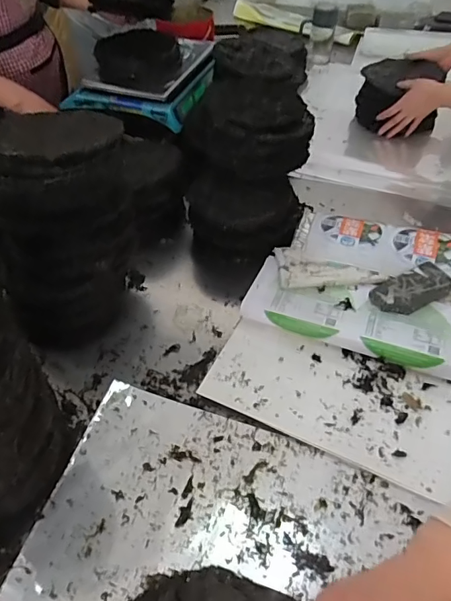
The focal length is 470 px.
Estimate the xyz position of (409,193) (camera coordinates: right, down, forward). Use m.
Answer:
(0.422, -0.247, 1.078)

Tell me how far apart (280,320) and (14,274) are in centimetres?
44.6

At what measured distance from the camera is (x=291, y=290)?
2.724 ft

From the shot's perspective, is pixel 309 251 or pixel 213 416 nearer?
pixel 213 416

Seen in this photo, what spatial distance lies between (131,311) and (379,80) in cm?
87.4

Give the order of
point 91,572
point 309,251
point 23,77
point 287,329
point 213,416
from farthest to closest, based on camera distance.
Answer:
point 23,77 → point 309,251 → point 287,329 → point 213,416 → point 91,572

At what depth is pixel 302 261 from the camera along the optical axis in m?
0.859

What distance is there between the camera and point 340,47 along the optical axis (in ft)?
5.582

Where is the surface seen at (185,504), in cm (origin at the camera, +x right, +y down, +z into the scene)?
(-5.3, 26.6, 61.3)

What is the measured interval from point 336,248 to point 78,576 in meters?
0.654

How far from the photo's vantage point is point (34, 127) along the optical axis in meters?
0.729

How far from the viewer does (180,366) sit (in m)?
0.764

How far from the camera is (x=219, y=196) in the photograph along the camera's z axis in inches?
36.92

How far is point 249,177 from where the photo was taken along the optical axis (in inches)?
33.66

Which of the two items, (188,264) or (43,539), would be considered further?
(188,264)

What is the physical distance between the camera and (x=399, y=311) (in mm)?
800

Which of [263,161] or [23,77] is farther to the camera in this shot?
[23,77]

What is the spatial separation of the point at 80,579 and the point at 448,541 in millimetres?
426

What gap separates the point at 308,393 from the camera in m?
0.727

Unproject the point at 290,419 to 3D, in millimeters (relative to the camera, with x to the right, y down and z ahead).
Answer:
(95, 174, 690)

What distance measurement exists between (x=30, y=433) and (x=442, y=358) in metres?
0.593

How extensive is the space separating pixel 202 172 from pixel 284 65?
0.416m

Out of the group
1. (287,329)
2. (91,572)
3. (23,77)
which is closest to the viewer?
(91,572)
